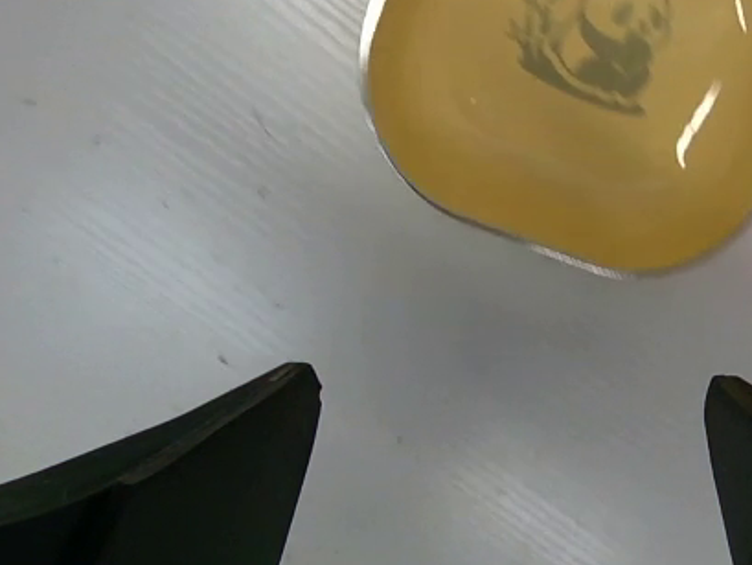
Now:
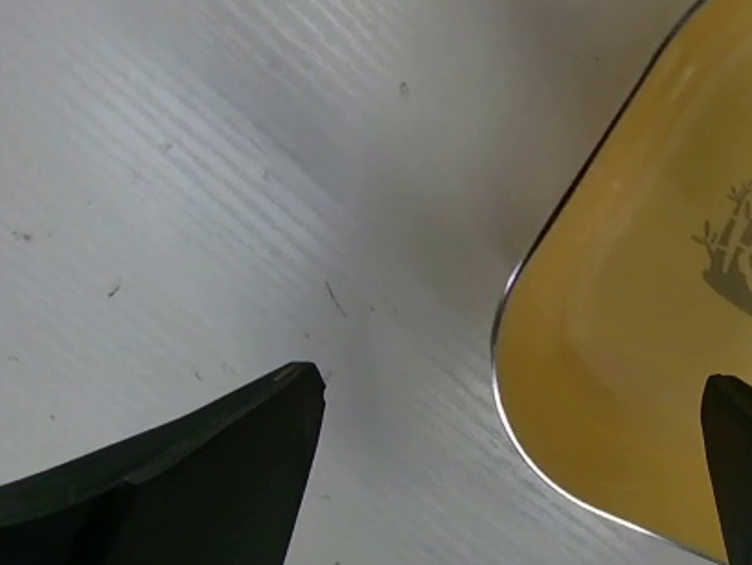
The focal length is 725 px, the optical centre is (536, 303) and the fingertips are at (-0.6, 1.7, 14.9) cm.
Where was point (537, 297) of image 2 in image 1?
[394, 75]
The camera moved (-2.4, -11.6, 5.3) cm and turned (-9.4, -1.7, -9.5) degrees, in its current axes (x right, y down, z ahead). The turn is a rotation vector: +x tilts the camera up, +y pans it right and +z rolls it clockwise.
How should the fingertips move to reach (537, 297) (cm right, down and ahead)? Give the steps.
Same point in image 1: (394, 75)
Lens distortion: small
Without the rotation = (394, 75) rotated by (9.4, 1.7, 9.5) degrees = (459, -83)
Parallax in y = -83 − 297 = -380 px
Pixels from centre = -83 − 303 = -386 px
Depth = (focal length × move down − pixels from centre × move ahead) / parallax = (725 × (-11.6) − (-386) × 5.3) / (-380) = (-8410 − (-2045.8)) / (-380) = -6364.2 / (-380) = 16.7 cm
Right of the camera = (x − centre x) × depth / focal length = (537 − 536) × 16.7 / 725 = 0.0 cm
Down from the camera = (y − centre y) × depth / focal length = (297 − 303) × 16.7 / 725 = -0.1 cm
Offset = (right, down, depth) − fingertips = (0.0, -0.1, 16.7) − (-0.6, 1.7, 14.9) = (0.6, -1.8, 1.8) cm
Between the fingers? no
